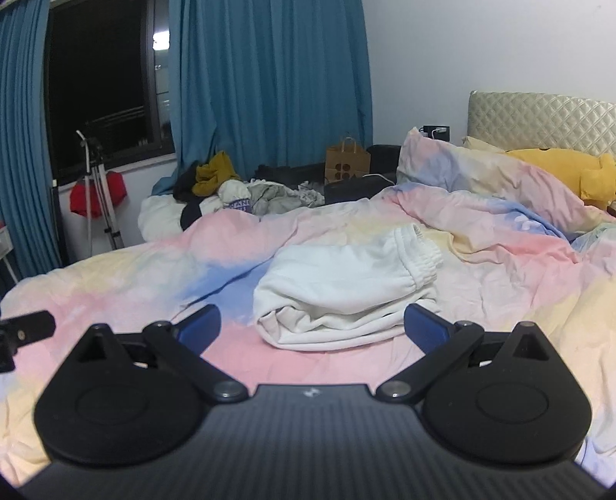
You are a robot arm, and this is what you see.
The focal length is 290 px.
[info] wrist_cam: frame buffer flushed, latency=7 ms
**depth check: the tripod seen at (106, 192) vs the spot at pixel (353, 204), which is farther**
The tripod seen at (106, 192)

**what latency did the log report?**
7 ms

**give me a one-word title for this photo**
bedroom

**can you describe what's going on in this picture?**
a folded white cloth item is lying on pastel, multicolored bedding, with two black gripper fingers in the foreground. behind it there's a heap of clothes and a brown paper bag, plus blue curtains by a dark window. a quilted cream headboard and yellow pillows are off to the right.

